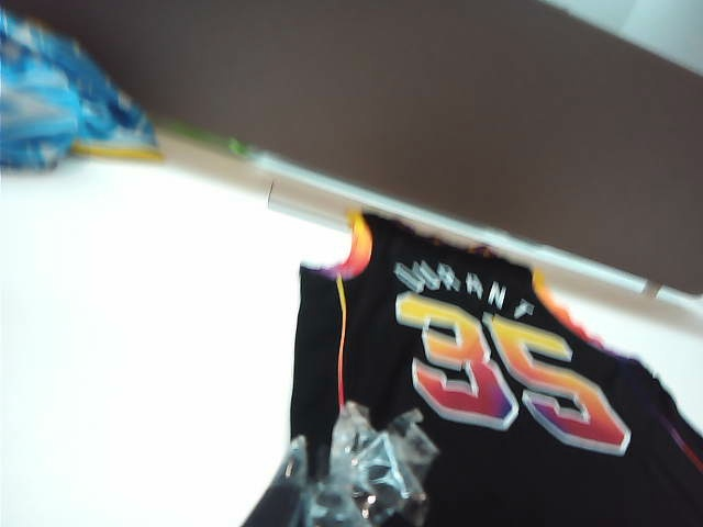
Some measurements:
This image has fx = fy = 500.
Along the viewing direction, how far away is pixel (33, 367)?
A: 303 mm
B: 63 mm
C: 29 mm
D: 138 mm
A: 303 mm
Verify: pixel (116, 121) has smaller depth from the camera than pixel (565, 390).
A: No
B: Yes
A: No
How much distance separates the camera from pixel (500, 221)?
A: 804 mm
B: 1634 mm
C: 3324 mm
A: 804 mm
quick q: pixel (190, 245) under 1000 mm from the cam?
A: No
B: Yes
B: Yes
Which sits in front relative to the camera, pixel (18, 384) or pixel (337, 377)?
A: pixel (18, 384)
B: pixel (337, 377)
A: pixel (18, 384)
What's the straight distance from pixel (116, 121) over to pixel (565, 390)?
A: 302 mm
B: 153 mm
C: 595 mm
C: 595 mm
